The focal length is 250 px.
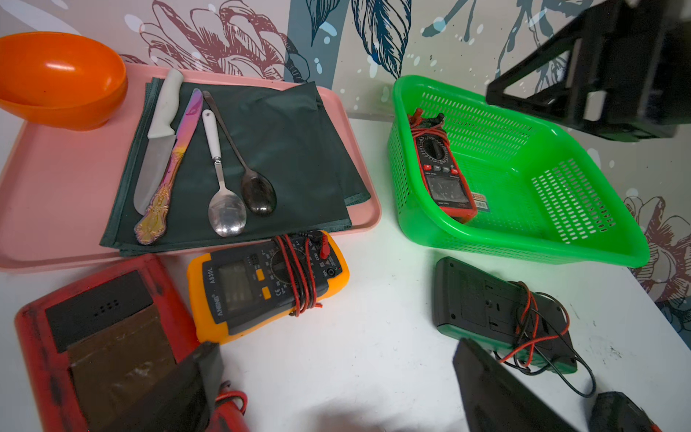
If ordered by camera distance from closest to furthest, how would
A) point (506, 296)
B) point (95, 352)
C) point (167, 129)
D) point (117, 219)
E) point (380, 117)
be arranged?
point (95, 352) → point (117, 219) → point (167, 129) → point (506, 296) → point (380, 117)

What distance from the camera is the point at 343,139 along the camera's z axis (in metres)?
0.39

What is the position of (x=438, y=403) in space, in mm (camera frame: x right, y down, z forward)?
(94, 179, 257)

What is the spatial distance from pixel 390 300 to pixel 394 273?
0.110 ft

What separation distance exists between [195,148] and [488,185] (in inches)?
18.75

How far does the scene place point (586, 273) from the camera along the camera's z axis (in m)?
0.44

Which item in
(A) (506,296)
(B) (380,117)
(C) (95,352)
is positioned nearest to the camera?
(C) (95,352)

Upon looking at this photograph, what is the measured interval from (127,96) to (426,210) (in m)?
0.39

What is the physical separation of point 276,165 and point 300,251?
5.06 inches

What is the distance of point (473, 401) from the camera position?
8.6 centimetres

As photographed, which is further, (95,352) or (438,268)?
(438,268)

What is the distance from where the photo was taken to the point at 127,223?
0.23 m

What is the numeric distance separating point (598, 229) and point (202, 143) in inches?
22.72

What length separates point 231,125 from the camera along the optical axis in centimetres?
33.1

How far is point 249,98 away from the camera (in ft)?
1.19

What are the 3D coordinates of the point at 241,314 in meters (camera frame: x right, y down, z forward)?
(-0.083, 0.072, 0.194)

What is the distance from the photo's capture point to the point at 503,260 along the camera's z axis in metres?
0.39

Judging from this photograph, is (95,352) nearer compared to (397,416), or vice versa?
(95,352)

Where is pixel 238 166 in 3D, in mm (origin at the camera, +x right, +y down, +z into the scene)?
(-134, -58, 304)

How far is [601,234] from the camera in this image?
37.6cm

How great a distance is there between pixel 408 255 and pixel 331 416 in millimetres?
188

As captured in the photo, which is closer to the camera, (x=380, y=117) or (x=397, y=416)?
(x=397, y=416)

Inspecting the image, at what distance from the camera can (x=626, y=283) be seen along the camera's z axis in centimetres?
45.8
